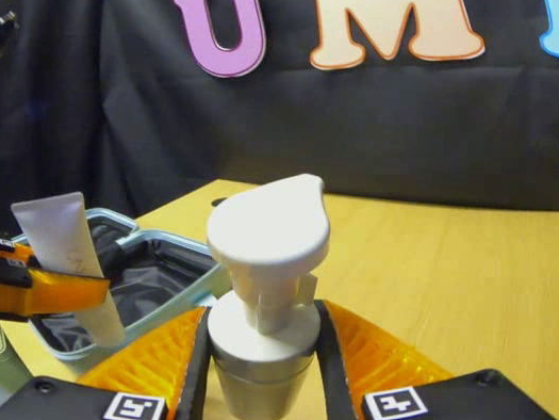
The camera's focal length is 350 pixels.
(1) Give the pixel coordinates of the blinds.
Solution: not in view
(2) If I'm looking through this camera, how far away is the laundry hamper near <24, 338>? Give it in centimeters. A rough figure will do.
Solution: laundry hamper not visible
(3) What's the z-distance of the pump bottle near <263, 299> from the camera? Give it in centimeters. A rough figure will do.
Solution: roughly 10 cm
